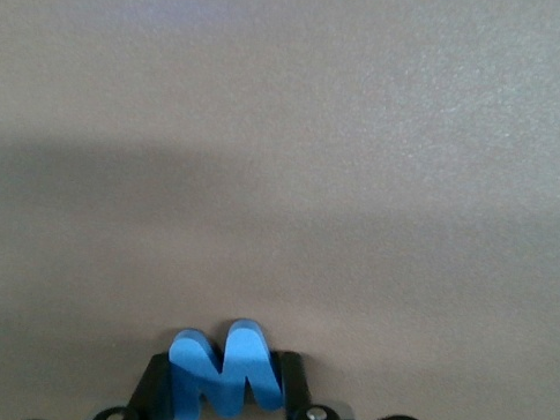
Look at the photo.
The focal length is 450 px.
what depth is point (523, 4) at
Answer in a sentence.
Judging by eye, point (523, 4) is 14.3 cm from the camera.

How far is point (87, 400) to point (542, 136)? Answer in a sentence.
The actual distance between point (87, 400) and point (542, 136) is close to 18.3 cm.

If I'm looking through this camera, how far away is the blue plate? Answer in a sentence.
I can't see the blue plate here.

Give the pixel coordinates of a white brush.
There isn't a white brush in this view.

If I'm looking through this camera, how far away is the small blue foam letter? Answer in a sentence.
The small blue foam letter sits 14.7 cm from the camera.

